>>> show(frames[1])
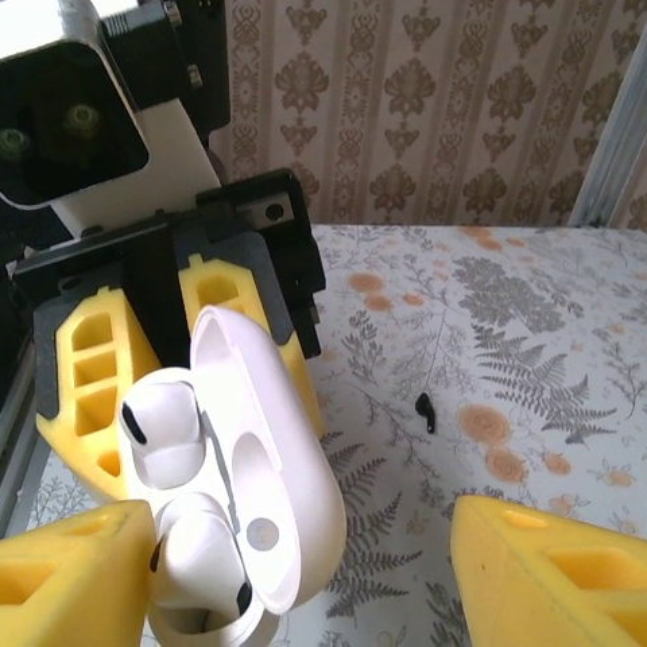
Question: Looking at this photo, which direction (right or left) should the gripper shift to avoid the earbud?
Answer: right

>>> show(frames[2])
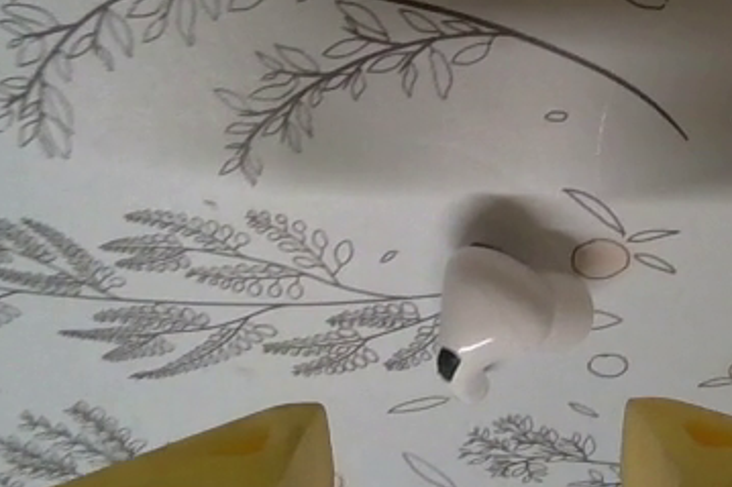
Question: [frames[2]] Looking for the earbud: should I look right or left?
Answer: right

